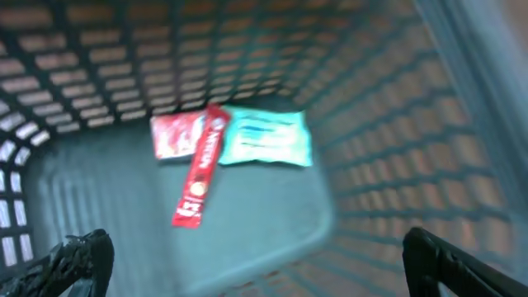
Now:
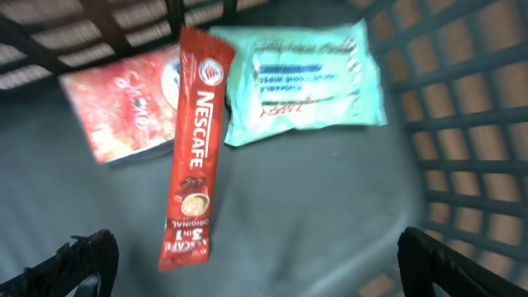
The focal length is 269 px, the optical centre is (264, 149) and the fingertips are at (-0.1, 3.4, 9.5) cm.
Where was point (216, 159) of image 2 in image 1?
[213, 166]
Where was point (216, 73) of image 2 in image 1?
[220, 125]
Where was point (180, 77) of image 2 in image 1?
[202, 124]
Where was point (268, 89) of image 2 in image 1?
[245, 137]
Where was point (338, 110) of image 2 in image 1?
[282, 154]
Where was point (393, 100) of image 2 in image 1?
[319, 155]
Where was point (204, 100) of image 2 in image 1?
[212, 136]
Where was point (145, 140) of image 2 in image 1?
[181, 151]
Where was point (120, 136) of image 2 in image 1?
[170, 147]
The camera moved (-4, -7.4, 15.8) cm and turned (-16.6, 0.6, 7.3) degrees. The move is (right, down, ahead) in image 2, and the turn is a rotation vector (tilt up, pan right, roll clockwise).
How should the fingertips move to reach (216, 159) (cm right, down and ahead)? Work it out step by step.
Same point in image 1: (213, 166)
Lens distortion: small
With the camera's turn undone = (213, 166) rotated by (16.6, -0.6, -7.3) degrees = (207, 94)
Shift in y = 94 − 159 = -65 px
Pixels from centre = 94 − 149 = -55 px
Depth = (focal length × move down − pixels from centre × move ahead) / shift = (269 × (-7.4) − (-55) × 15.8) / (-65) = (-1990.6 − (-869)) / (-65) = -1121.6 / (-65) = 17.3 cm
Right of the camera = (x − centre x) × depth / focal length = (216 − 264) × 17.3 / 269 = -3.1 cm
Down from the camera = (y − centre y) × depth / focal length = (159 − 149) × 17.3 / 269 = 0.6 cm
From the fingertips = (right, down, depth) − fingertips = (-3.1, 0.6, 17.3) − (-0.1, 3.4, 9.5) = (-3.0, -2.8, 7.8) cm
Between the fingers? no
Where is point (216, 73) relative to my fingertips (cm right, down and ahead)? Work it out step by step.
Same point in image 1: (220, 125)
Lens distortion: small
With the camera's turn undone = (220, 125) rotated by (16.6, -0.6, -7.3) degrees = (206, 49)
Shift in y = 49 − 73 = -24 px
Pixels from centre = 49 − 149 = -100 px
Depth = (focal length × move down − pixels from centre × move ahead) / shift = (269 × (-7.4) − (-100) × 15.8) / (-24) = (-1990.6 − (-1580)) / (-24) = -410.6 / (-24) = 17.1 cm
Right of the camera = (x − centre x) × depth / focal length = (216 − 264) × 17.1 / 269 = -3.1 cm
Down from the camera = (y − centre y) × depth / focal length = (73 − 149) × 17.1 / 269 = -4.8 cm
From the fingertips = (right, down, depth) − fingertips = (-3.1, -4.8, 17.1) − (-0.1, 3.4, 9.5) = (-3.0, -8.2, 7.6) cm
Between the fingers? no
